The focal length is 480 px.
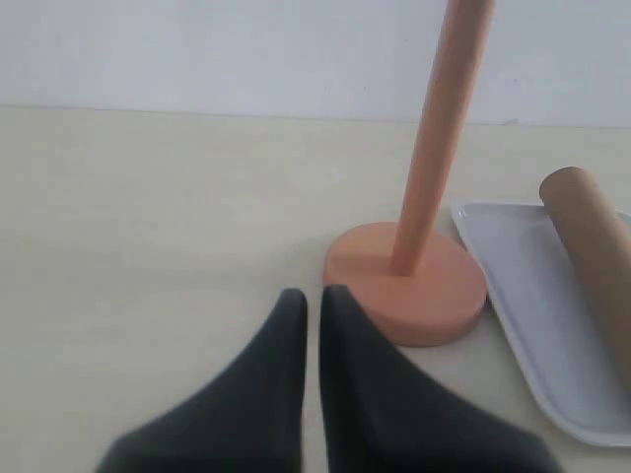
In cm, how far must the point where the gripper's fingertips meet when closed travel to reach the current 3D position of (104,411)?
23.2

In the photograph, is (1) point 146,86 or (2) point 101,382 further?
(1) point 146,86

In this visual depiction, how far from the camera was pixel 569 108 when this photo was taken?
0.702 m

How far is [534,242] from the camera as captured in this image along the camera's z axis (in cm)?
46.5

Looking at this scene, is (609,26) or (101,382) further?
(609,26)

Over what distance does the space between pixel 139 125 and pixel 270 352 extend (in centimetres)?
61.1

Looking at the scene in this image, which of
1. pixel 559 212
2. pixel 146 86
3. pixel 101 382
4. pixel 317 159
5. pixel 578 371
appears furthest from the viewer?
pixel 146 86

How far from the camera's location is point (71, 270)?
39.6 cm

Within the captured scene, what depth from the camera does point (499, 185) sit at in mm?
559

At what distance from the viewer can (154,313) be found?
36.2cm

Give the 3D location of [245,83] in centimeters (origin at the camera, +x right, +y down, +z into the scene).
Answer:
(-9.1, -17.7, 65.5)

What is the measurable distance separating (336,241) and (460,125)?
5.95 inches

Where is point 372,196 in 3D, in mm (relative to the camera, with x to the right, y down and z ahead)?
(63, -20, 524)

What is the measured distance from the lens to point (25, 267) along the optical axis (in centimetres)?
39.5

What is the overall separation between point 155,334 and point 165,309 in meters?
0.024

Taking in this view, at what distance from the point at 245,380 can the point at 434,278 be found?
0.327m

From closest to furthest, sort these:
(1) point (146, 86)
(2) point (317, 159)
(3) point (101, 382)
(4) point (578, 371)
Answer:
(3) point (101, 382)
(4) point (578, 371)
(2) point (317, 159)
(1) point (146, 86)

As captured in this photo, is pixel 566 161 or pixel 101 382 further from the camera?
pixel 566 161

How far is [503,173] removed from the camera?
0.586 metres

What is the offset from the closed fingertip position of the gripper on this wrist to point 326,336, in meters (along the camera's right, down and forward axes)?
(0.001, -0.006, -0.018)

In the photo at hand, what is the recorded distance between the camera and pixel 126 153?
56.9 centimetres

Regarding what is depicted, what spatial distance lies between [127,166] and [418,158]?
1.159 ft

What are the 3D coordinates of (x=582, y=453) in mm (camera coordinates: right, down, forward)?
(161, 143, 293)

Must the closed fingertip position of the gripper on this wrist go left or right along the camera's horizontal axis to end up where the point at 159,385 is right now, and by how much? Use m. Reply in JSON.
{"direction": "left", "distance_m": 0.100}

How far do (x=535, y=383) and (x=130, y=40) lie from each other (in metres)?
0.581

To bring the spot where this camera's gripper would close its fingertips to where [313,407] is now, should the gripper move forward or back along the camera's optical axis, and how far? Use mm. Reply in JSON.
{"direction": "forward", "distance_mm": 188}

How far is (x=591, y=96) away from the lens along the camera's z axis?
69.1cm
